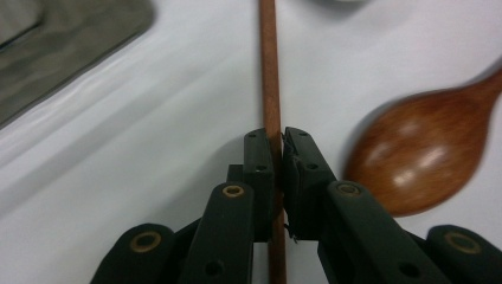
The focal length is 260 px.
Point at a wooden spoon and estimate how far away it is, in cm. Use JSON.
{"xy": [420, 156], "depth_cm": 9.6}
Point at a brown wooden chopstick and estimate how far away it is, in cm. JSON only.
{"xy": [270, 71], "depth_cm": 11.5}
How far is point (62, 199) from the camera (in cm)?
11.1
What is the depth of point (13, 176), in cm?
11.4
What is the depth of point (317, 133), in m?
0.11
